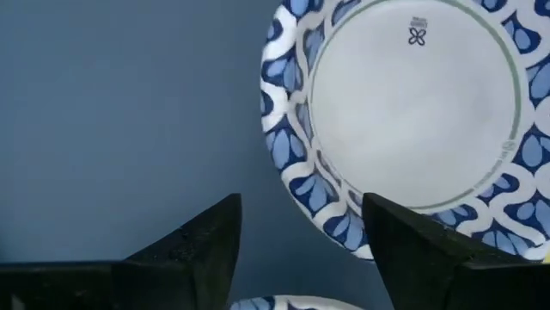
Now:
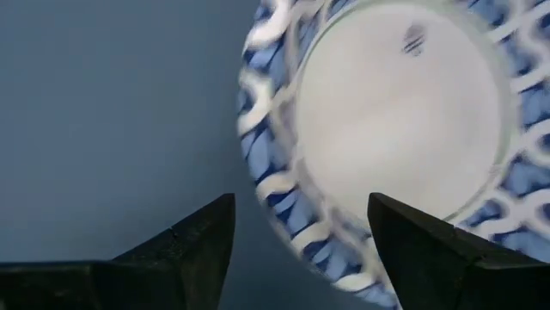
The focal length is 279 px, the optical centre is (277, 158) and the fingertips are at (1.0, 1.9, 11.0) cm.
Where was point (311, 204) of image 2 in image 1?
[328, 186]
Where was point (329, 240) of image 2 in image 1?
[347, 215]
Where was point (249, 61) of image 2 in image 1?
[266, 73]
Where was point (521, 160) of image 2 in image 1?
[534, 133]
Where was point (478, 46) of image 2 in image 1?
[485, 25]
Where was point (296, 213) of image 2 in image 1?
[316, 195]
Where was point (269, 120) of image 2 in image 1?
[287, 118]
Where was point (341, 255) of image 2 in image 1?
[358, 227]
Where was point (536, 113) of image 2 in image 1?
[546, 87]
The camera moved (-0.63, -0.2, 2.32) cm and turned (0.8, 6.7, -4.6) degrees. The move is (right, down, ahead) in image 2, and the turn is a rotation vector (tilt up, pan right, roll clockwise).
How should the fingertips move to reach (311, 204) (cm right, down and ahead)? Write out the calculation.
Same point in image 1: (328, 186)
Lens distortion: small
Without the rotation = (328, 186) rotated by (-0.8, -6.7, 4.6) degrees = (292, 192)
Parallax in x = 292 - 311 = -19 px
Pixels from centre = 292 - 277 = 15 px
Depth = (focal length × move right - pixels from centre × move ahead) / parallax = (279 × (-0.63) - 15 × 2.32) / (-19) = (-175.77 - 34.8) / (-19) = -210.57 / (-19) = 11.1 cm
Right of the camera = (x - centre x) × depth / focal length = (311 - 277) × 11.1 / 279 = 1.4 cm
Down from the camera = (y - centre y) × depth / focal length = (204 - 158) × 11.1 / 279 = 1.8 cm
Offset = (right, down, depth) - fingertips = (1.4, 1.8, 11.1) - (1.0, 1.9, 11.0) = (0.4, -0.1, 0.1) cm
Would the fingertips close on that exact spot? yes
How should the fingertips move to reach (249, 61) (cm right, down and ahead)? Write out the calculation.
Same point in image 1: (266, 73)
Lens distortion: small
Without the rotation = (266, 73) rotated by (-0.8, -6.7, 4.6) degrees = (240, 74)
Parallax in y = 74 - 61 = 13 px
Pixels from centre = 74 - 158 = -84 px
Depth = (focal length × move down - pixels from centre × move ahead) / parallax = (279 × (-0.2) - (-84) × 2.32) / 13 = (-55.8 - (-194.88)) / 13 = 139.08 / 13 = 10.7 cm
Right of the camera = (x - centre x) × depth / focal length = (249 - 277) × 10.7 / 279 = -1.1 cm
Down from the camera = (y - centre y) × depth / focal length = (61 - 158) × 10.7 / 279 = -3.7 cm
Offset = (right, down, depth) - fingertips = (-1.1, -3.7, 10.7) - (1.0, 1.9, 11.0) = (-2.1, -5.6, -0.3) cm
Would the fingertips close on that exact spot? no
